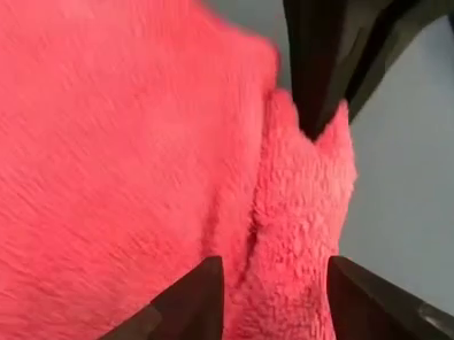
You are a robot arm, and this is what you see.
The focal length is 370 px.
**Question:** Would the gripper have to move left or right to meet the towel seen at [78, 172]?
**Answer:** left

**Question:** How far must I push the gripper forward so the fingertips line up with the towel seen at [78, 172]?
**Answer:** about 0.9 inches

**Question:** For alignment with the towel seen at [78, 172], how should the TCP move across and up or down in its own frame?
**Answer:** left 2.5 inches and up 1.0 inches

